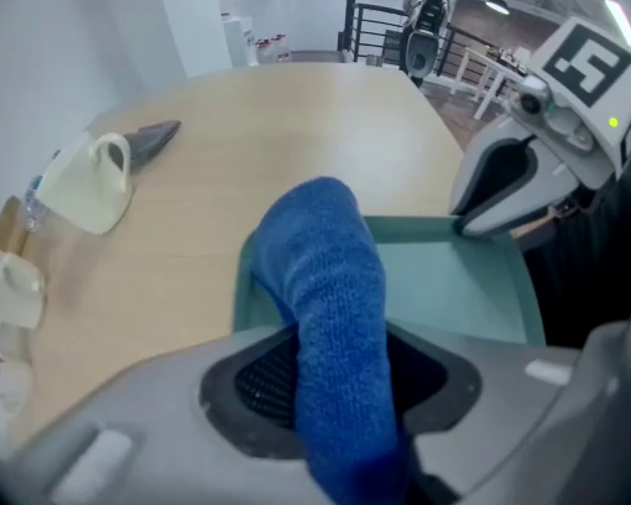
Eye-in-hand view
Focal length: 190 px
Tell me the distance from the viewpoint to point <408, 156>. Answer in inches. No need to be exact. about 7 inches
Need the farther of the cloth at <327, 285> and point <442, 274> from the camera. point <442, 274>
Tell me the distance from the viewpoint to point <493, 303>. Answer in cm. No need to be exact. about 12 centimetres
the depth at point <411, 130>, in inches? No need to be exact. about 8 inches
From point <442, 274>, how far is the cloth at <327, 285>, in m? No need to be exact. about 0.11 metres
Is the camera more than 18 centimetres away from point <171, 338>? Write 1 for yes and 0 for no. 0
